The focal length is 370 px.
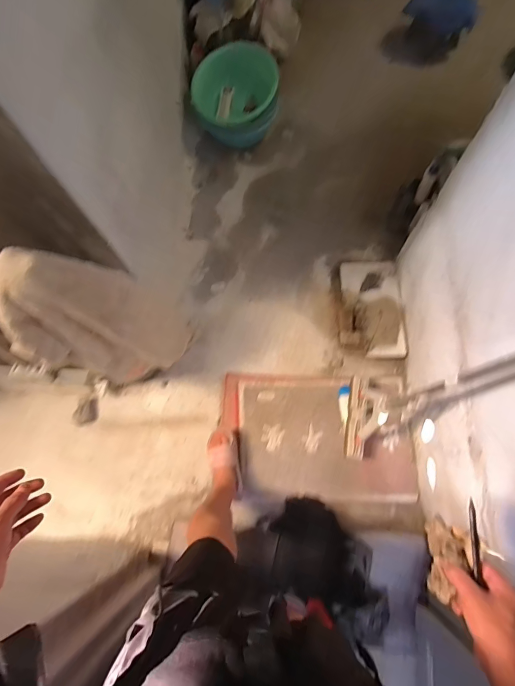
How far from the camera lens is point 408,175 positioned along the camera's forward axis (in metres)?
1.594

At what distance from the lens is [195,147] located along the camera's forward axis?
5.406ft

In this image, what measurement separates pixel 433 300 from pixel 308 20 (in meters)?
1.822

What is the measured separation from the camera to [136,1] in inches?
40.18

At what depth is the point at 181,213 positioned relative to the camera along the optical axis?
1.517m

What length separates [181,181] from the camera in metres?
1.522

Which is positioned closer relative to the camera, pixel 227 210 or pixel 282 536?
pixel 282 536

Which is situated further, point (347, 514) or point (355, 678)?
point (347, 514)

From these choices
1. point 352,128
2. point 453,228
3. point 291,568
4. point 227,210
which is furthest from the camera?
point 352,128

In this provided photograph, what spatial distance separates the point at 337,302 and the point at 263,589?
977 mm

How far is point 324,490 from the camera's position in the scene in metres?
1.214

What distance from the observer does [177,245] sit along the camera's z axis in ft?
4.959

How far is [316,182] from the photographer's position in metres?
1.622

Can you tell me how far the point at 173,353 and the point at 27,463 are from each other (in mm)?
610

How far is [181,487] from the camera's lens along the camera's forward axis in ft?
4.001

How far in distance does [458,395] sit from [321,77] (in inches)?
68.87

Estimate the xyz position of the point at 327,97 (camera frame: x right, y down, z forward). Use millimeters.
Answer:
(344, -1211, 1811)

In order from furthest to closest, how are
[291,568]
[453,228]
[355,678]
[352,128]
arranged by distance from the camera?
1. [352,128]
2. [291,568]
3. [453,228]
4. [355,678]

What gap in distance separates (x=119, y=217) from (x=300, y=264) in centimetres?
74.3

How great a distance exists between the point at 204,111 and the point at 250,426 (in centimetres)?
136.7

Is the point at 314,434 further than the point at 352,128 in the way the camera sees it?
No

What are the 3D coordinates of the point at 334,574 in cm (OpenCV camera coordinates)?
(22.5, 67.7, 107.3)

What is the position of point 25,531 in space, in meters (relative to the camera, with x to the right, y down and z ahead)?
(-0.284, 0.231, 0.451)
